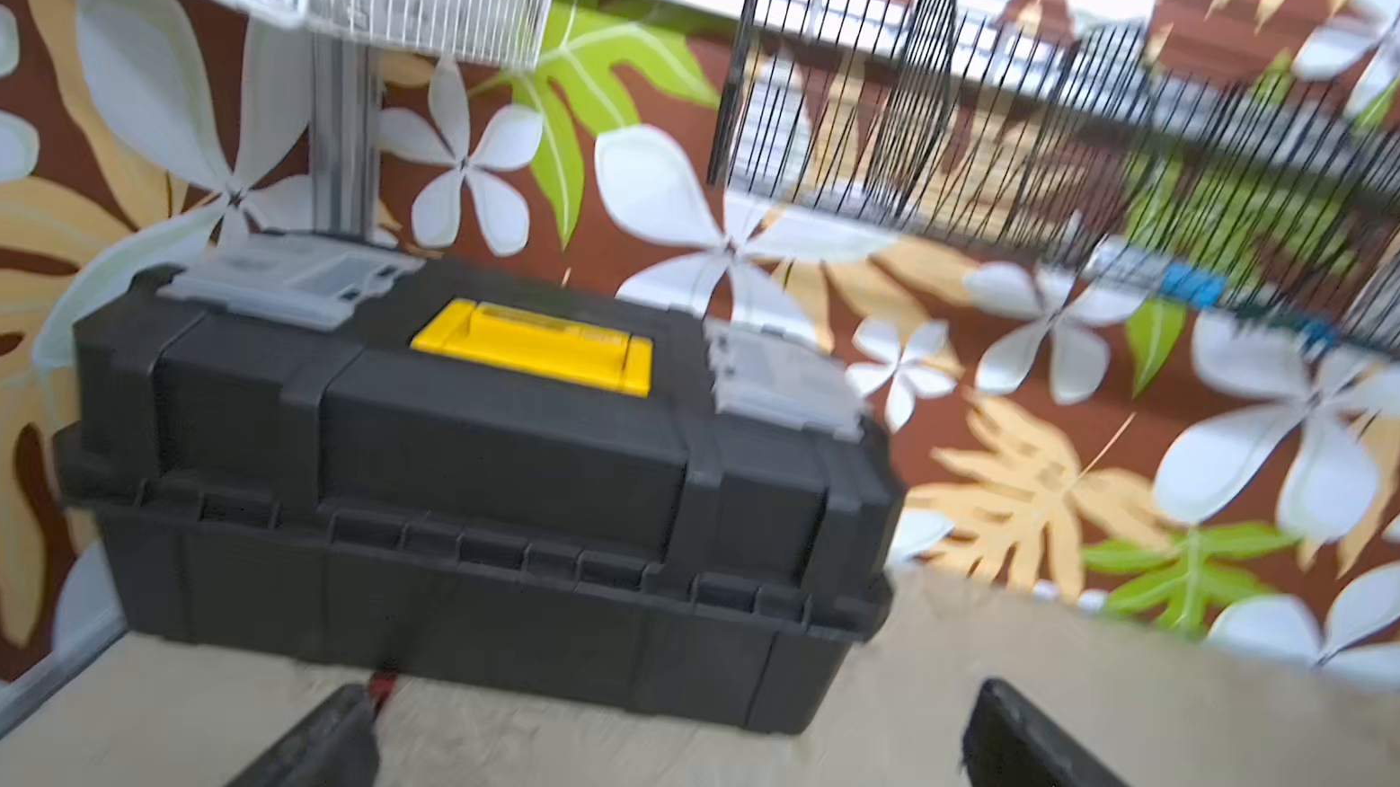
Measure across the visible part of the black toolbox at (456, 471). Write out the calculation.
Real size ≈ 37.6 cm
Opposite edges: (82, 413), (889, 539)
Size in pixels = √((889 - 82)² + (539 - 413)²) = 817 px
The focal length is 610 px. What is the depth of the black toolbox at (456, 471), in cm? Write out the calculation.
Depth = focal length · real size / size in pixels = 610 · 37.6 / 817 = 28.1 cm
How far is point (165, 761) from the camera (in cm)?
27.7
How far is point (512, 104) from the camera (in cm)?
47.8
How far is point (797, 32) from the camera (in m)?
0.422
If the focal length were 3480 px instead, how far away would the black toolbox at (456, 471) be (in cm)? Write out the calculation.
Depth = focal length · real size / size in pixels = 3480 · 37.6 / 817 = 160.2 cm
